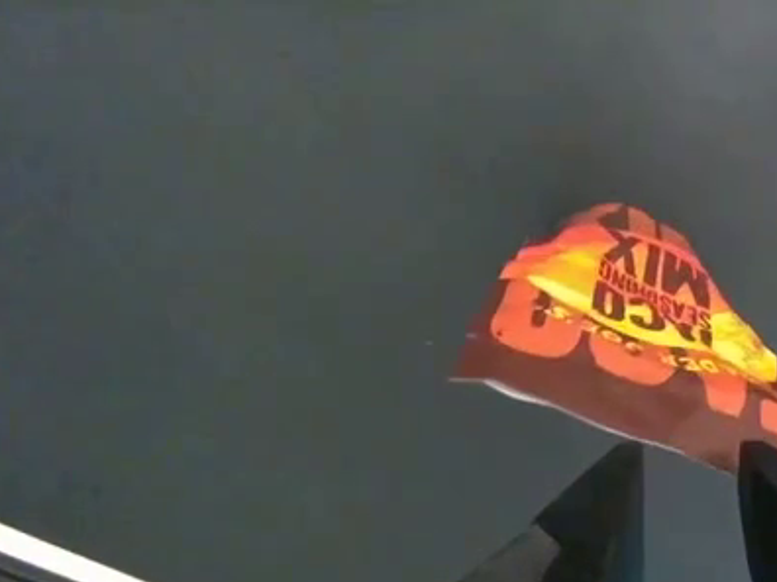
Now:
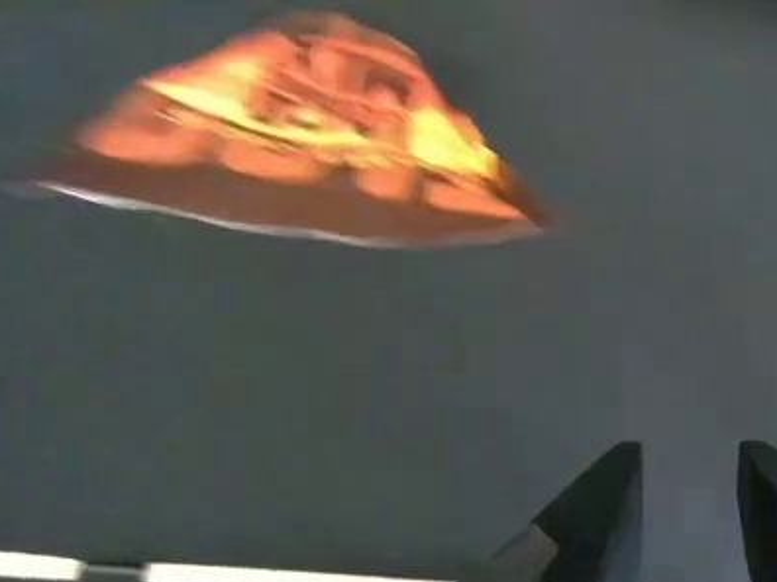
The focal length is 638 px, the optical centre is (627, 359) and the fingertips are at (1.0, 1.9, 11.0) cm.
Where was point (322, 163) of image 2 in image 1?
[664, 365]
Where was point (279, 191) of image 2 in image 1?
[637, 393]
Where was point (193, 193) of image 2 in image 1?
[579, 393]
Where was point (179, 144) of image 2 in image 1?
[561, 339]
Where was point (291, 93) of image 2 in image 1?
[622, 288]
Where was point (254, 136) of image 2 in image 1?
[608, 332]
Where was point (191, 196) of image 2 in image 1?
[578, 397]
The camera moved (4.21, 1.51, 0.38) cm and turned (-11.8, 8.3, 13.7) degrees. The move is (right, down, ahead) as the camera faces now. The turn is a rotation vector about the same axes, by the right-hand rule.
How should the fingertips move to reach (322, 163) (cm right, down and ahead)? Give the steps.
Match in image 1: (664, 365)
Lens distortion: small
With the camera's turn undone = (664, 365) rotated by (11.8, -8.3, -13.7) degrees = (556, 235)
Shift in x = 556 − 322 = 234 px
Pixels from centre = 556 − 627 = -71 px
Depth = (focal length × move right − pixels from centre × move ahead) ÷ shift = (638 × 4.21 − (-71) × 0.38) ÷ 234 = (2685.98 − (-26.98)) ÷ 234 = 2712.96 ÷ 234 = 11.6 cm
Right of the camera = (x − centre x) × depth ÷ focal length = (322 − 627) × 11.6 ÷ 638 = -5.5 cm
Down from the camera = (y − centre y) × depth ÷ focal length = (163 − 359) × 11.6 ÷ 638 = -3.6 cm
From the fingertips = (right, down, depth) − fingertips = (-5.5, -3.6, 11.6) − (1.0, 1.9, 11.0) = (-6.5, -5.5, 0.6) cm
Between the fingers? no
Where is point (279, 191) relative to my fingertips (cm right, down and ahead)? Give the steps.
Match in image 1: (637, 393)
Lens distortion: small
With the camera's turn undone = (637, 393) rotated by (11.8, -8.3, -13.7) degrees = (536, 269)
Shift in x = 536 − 279 = 257 px
Pixels from centre = 536 − 627 = -91 px
Depth = (focal length × move right − pixels from centre × move ahead) ÷ shift = (638 × 4.21 − (-91) × 0.38) ÷ 257 = (2685.98 − (-34.58)) ÷ 257 = 2720.56 ÷ 257 = 10.6 cm
Right of the camera = (x − centre x) × depth ÷ focal length = (279 − 627) × 10.6 ÷ 638 = -5.8 cm
Down from the camera = (y − centre y) × depth ÷ focal length = (191 − 359) × 10.6 ÷ 638 = -2.8 cm
From the fingertips = (right, down, depth) − fingertips = (-5.8, -2.8, 10.6) − (1.0, 1.9, 11.0) = (-6.8, -4.7, -0.4) cm
Between the fingers? no
